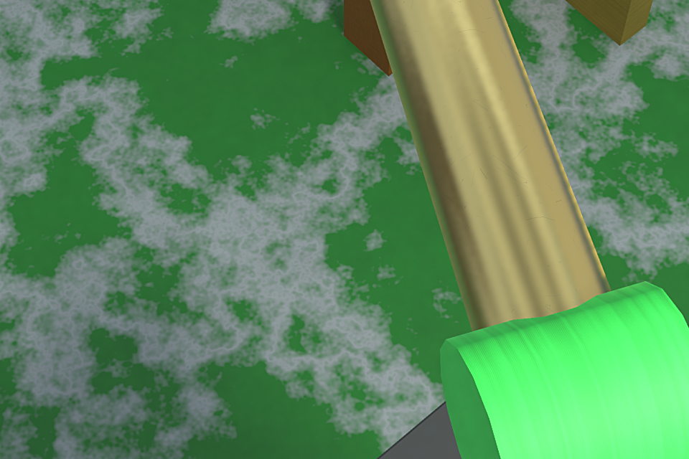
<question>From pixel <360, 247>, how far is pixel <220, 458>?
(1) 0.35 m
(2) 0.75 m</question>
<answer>(1)</answer>
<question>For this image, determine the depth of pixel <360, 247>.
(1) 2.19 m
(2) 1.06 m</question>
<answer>(1)</answer>
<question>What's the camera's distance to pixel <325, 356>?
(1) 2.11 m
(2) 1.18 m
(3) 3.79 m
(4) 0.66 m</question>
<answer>(1)</answer>
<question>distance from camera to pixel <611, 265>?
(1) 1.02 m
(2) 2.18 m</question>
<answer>(2)</answer>
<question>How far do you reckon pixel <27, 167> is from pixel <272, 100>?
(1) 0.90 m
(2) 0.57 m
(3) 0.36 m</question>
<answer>(3)</answer>
